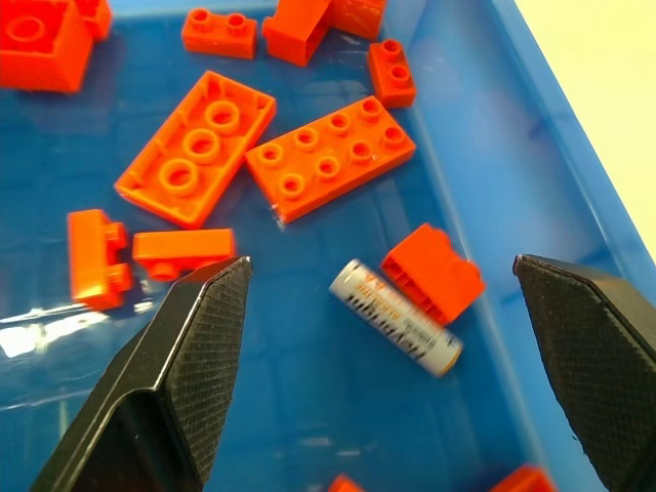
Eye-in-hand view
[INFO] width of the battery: 1.4 centimeters
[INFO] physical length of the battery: 4.9 centimeters
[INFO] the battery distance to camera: 13.6 centimeters
